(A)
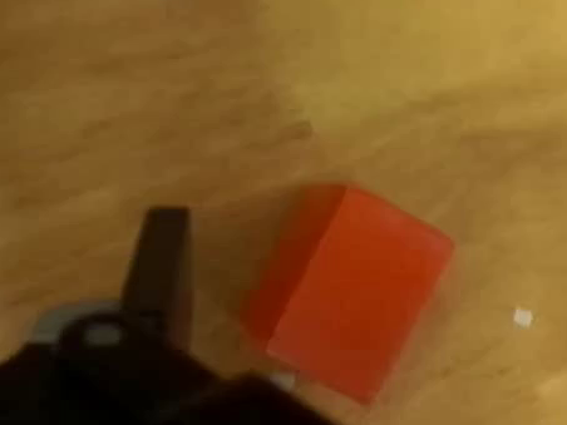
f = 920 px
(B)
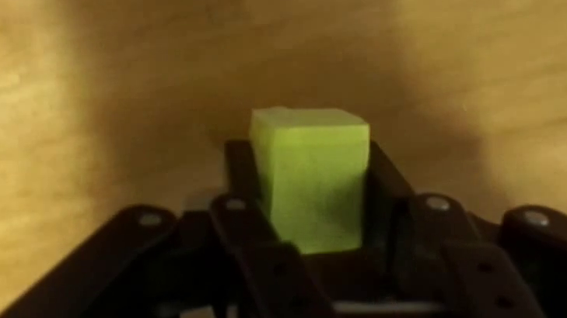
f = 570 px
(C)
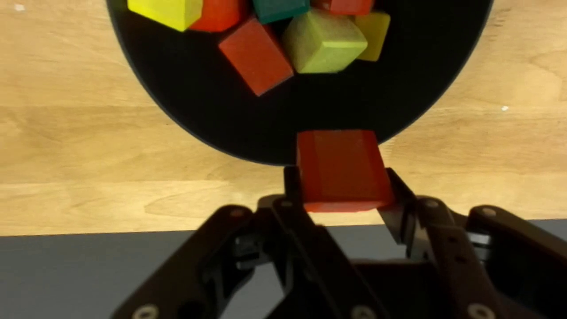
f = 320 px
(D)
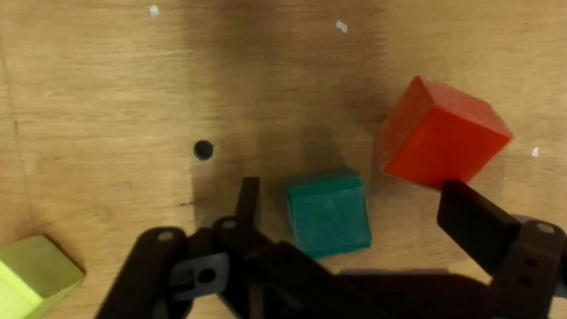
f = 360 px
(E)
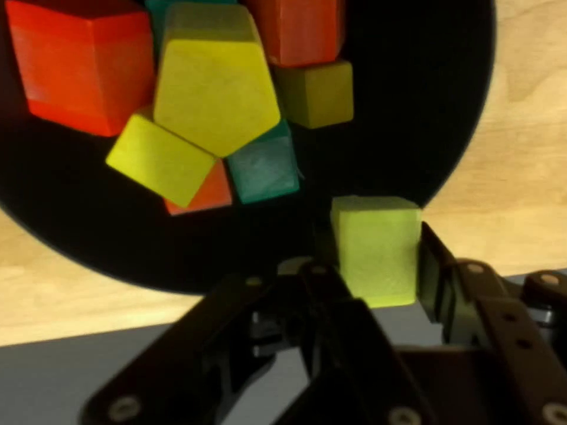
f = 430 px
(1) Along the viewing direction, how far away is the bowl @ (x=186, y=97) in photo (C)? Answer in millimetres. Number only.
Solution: 174
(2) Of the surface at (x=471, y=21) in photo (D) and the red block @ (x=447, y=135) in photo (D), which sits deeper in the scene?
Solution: surface at (x=471, y=21) in photo (D)
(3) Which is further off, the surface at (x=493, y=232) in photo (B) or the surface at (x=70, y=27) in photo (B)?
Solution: surface at (x=70, y=27) in photo (B)
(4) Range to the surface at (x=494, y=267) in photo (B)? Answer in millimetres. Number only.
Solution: 103
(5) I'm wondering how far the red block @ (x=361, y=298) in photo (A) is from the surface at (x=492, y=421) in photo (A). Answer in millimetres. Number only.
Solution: 63
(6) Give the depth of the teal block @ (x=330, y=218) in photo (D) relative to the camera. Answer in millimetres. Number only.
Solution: 144
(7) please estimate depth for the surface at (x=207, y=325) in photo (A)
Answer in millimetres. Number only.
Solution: 213
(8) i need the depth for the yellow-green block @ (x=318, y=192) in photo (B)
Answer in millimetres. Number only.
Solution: 153
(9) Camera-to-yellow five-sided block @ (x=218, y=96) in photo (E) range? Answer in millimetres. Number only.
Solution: 127
